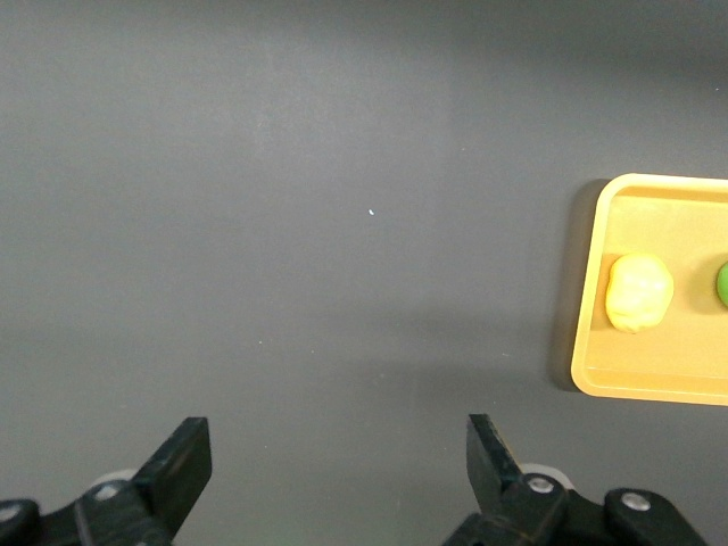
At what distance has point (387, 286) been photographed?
541 millimetres

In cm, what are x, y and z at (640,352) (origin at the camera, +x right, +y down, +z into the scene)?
(34.0, 9.2, 54.4)

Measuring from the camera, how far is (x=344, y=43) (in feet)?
1.613

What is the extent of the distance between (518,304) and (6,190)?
64.0 centimetres

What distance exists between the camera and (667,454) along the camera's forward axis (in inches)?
22.49

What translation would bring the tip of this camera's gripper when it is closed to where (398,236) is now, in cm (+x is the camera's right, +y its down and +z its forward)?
(4.8, -11.2, 36.5)

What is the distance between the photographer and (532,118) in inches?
19.70

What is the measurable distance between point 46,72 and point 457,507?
0.745 meters

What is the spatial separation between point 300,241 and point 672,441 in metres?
0.544

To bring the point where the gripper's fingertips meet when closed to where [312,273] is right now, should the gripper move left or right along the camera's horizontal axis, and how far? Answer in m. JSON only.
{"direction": "left", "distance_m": 0.057}

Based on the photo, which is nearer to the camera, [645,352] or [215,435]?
[645,352]

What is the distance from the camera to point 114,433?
0.589 meters

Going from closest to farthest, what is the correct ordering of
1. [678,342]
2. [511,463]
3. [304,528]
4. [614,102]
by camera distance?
1. [511,463]
2. [614,102]
3. [678,342]
4. [304,528]

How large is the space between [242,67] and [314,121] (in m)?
0.100

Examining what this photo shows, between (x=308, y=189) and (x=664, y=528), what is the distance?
47.8 centimetres

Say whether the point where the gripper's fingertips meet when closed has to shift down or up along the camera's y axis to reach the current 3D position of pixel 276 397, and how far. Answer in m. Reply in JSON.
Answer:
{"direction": "down", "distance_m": 0.093}

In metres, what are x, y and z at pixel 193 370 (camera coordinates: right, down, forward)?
(-0.225, 0.120, 0.569)

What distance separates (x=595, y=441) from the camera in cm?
57.1

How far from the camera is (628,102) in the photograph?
1.621 feet

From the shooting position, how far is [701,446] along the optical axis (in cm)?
56.8

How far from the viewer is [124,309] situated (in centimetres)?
55.6

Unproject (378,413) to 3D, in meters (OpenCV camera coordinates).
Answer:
(0.014, 0.176, 0.572)

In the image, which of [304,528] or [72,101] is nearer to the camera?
[72,101]

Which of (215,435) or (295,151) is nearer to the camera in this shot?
(295,151)

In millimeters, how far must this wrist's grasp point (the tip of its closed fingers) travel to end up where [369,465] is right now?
463

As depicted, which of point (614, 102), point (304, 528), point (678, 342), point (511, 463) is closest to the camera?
point (511, 463)

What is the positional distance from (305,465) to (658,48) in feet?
2.153
